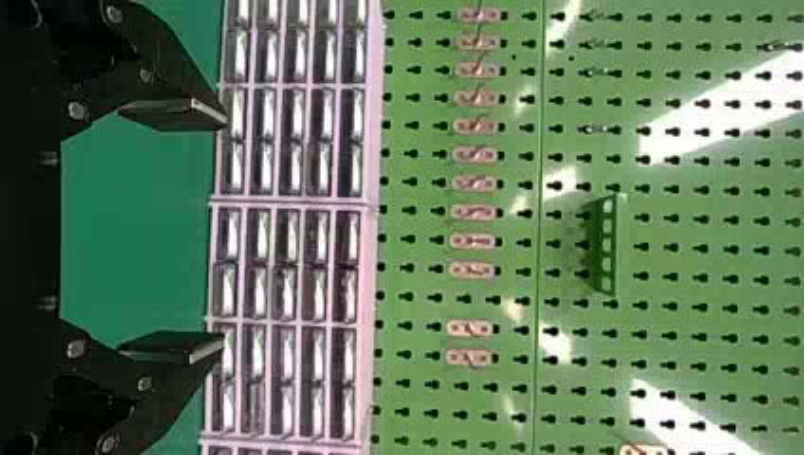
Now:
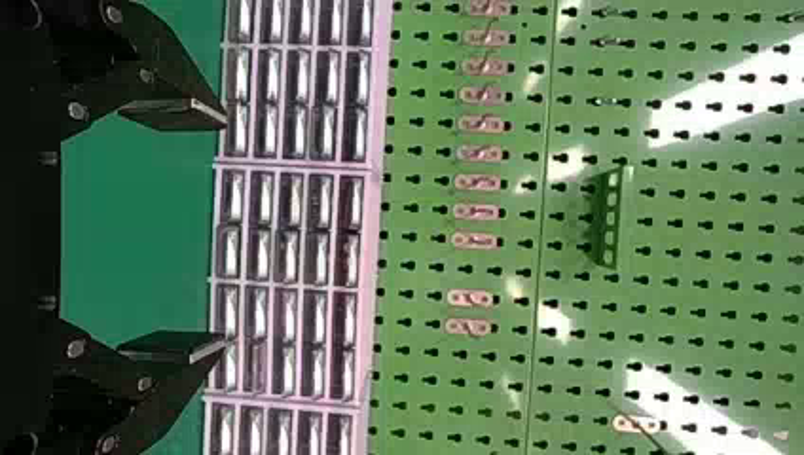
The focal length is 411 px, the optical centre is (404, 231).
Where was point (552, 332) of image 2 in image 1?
[554, 361]
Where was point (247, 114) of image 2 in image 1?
[243, 152]
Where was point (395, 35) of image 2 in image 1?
[388, 69]
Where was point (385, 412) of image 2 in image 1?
[387, 448]
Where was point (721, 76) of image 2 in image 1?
[707, 103]
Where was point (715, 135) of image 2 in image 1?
[705, 160]
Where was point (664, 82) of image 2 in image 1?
[652, 109]
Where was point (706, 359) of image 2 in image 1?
[709, 384]
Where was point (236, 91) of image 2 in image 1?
[232, 129]
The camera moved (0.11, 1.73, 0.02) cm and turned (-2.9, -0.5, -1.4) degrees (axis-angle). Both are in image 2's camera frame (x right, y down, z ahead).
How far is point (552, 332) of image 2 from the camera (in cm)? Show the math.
In image 1: (554, 361)
Lens distortion: small
Without the rotation = (554, 361) rotated by (2.9, 0.5, 1.4) degrees = (553, 342)
Disparity in y = 342 - 332 = 10 px
Pixels from centre = 342 - 231 = 111 px
Depth = (focal length * move down - pixels from centre * move ahead) / disparity = (411 * 1.73 - 111 * 0.02) / 10 = (711.03 - 2.22) / 10 = 708.81 / 10 = 70.9 cm
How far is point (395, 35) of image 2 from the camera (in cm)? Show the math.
In image 1: (388, 69)
Lens distortion: small
Without the rotation = (388, 69) rotated by (2.9, 0.5, 1.4) degrees = (396, 44)
Disparity in y = 44 - 35 = 9 px, too small to triangulate
Depth: about 71.1 cm
